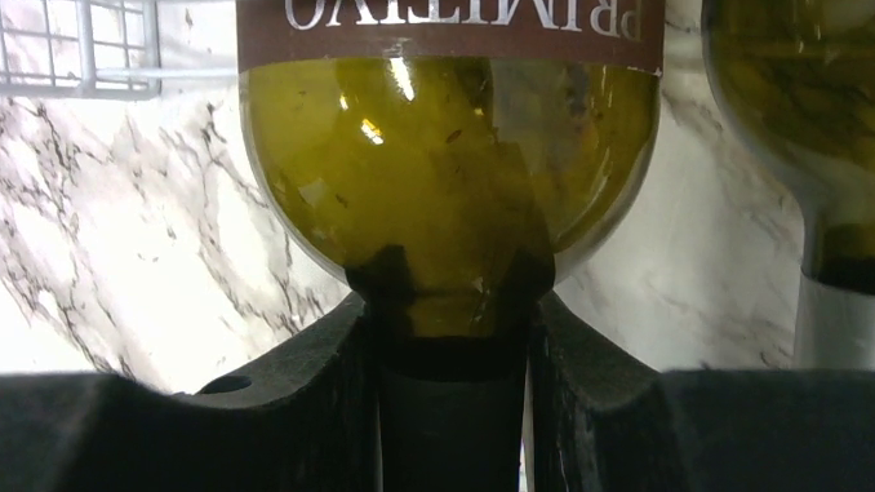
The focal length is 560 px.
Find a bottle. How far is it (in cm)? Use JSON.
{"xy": [449, 79], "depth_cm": 8.0}
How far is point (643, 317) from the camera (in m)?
0.16
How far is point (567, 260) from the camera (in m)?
0.10
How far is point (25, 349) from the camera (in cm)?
25.8
